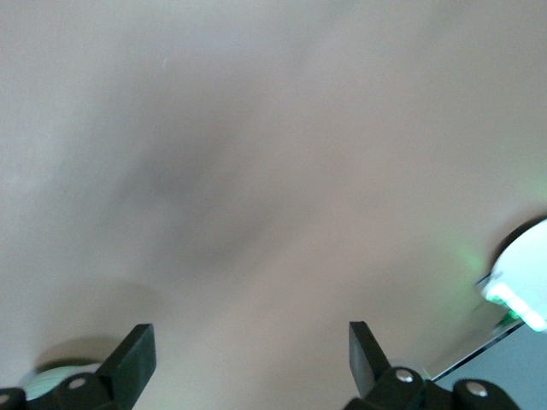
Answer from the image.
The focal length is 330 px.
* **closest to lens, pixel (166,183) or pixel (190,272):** Pixel (166,183).
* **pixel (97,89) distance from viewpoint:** 25.8 cm.
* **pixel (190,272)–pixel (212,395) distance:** 27.6 cm.
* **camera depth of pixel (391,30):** 27.7 cm.
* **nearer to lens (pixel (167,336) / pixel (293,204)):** Pixel (293,204).
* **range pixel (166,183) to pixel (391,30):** 24.1 cm.
